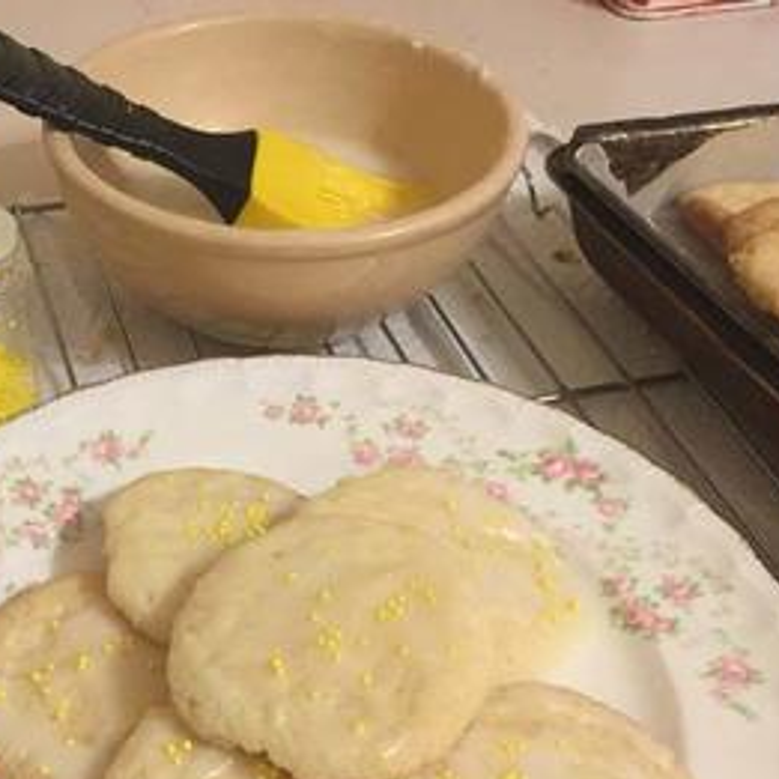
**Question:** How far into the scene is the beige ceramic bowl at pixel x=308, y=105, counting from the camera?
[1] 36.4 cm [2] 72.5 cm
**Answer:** 2

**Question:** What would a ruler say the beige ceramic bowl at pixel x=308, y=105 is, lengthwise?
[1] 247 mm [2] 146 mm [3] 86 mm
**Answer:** 2

